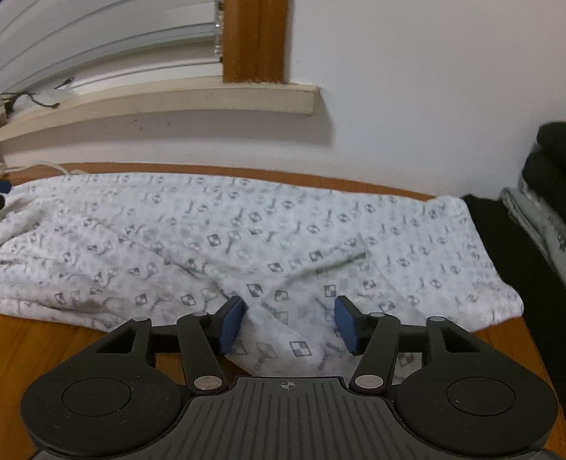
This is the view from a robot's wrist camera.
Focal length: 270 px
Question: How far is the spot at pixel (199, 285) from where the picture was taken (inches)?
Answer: About 6.4 inches.

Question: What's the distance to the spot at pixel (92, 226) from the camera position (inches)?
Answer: About 8.7 inches.

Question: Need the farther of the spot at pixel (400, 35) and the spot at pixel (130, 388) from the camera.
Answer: The spot at pixel (400, 35).

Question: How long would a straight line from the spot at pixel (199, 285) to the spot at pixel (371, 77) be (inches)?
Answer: About 10.9 inches.

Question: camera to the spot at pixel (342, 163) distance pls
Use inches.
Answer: About 13.1 inches.

